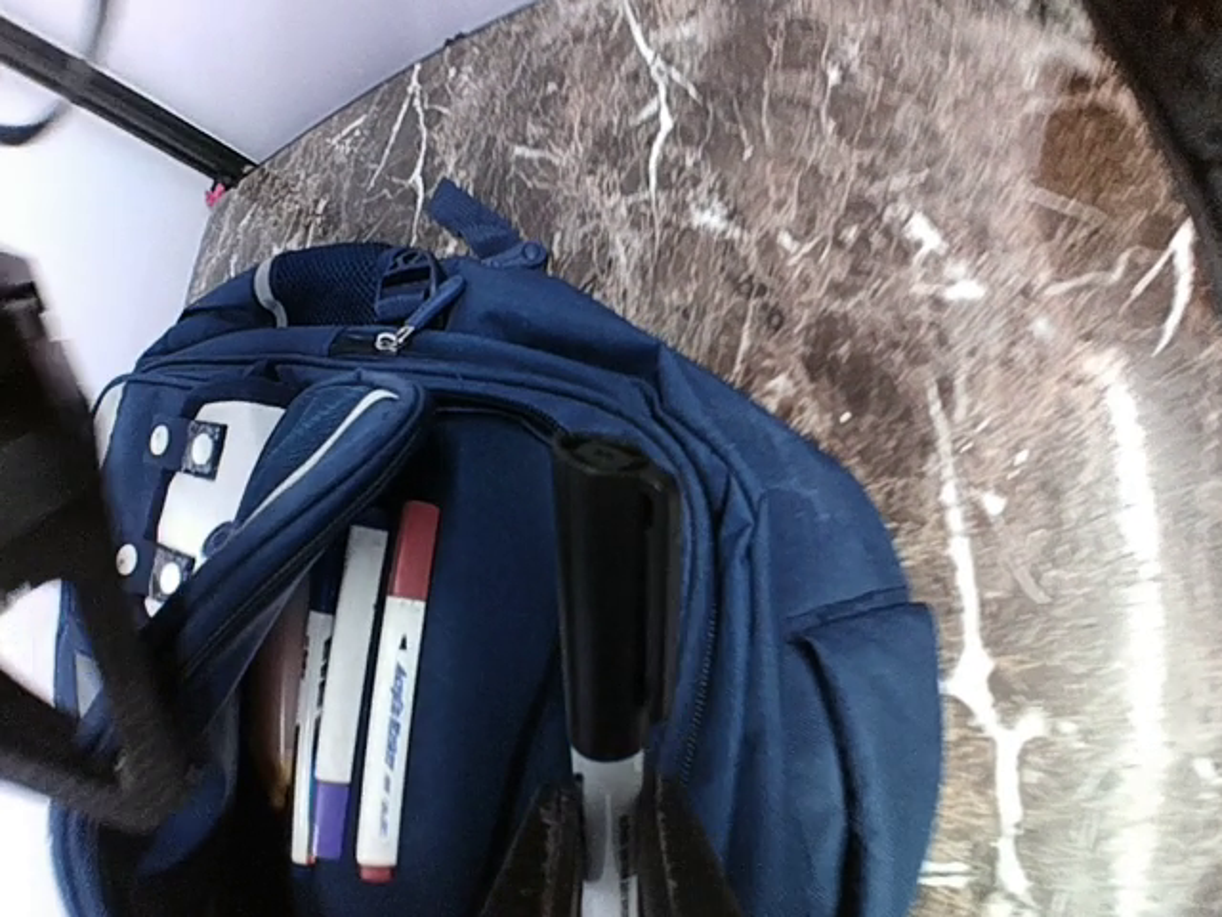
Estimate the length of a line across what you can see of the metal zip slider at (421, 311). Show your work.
Actual span ≈ 4.3 cm
Opposite edges: (379, 350), (460, 278)
Span in pixels = sqrt((460 - 379)^2 + (350 - 278)^2) = 108 px
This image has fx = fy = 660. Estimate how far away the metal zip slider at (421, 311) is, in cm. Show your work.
Distance from the camera = focal length * actual span / span in pixels = 660 * 4.3 / 108 = 26.3 cm
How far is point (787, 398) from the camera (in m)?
0.233
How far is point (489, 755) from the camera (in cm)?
17.8
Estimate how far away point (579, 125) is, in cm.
31.7
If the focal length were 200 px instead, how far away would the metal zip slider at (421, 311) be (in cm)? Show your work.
Distance from the camera = focal length * actual span / span in pixels = 200 * 4.3 / 108 = 8.0 cm
